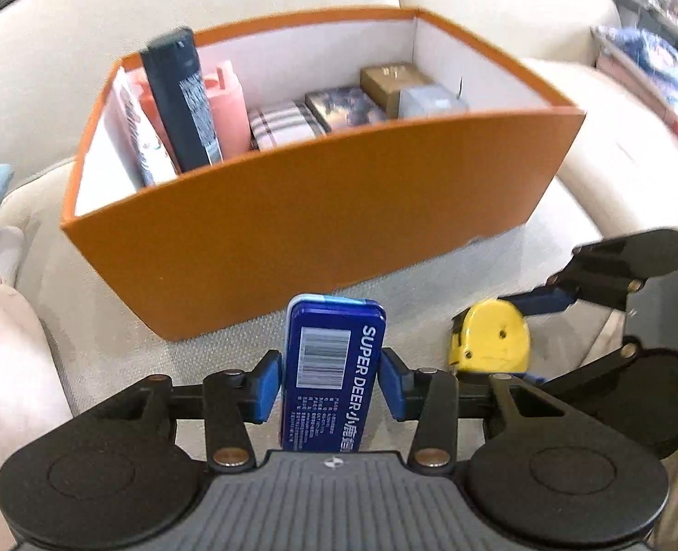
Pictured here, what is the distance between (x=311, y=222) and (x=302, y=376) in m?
0.075

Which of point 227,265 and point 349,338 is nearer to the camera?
point 349,338

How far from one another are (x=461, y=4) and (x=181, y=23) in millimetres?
550

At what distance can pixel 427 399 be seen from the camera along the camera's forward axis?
0.278 feet

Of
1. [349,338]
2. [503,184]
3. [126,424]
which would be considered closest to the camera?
[126,424]

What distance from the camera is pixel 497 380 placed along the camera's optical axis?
92 millimetres

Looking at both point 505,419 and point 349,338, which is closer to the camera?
point 505,419

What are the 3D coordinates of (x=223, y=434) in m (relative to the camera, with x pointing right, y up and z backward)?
(-0.026, -0.036, -0.068)

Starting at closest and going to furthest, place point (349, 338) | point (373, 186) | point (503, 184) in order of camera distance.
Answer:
point (349, 338)
point (373, 186)
point (503, 184)

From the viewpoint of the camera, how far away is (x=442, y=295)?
240mm

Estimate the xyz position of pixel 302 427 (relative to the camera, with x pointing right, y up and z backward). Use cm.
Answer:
(-1.5, -6.4, -13.3)

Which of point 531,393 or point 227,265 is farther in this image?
point 227,265

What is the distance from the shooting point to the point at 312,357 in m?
0.126

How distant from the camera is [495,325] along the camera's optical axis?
7.58 inches

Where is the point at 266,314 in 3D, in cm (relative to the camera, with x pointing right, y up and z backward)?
(-5.0, -2.7, -22.8)

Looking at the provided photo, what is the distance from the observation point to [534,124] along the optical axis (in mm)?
159

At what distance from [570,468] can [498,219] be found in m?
0.227

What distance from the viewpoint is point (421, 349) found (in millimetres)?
216

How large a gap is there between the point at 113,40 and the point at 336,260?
49.9 cm

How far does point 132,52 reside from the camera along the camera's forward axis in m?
0.355

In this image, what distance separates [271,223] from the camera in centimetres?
15.3

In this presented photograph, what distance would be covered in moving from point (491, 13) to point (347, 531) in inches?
34.42
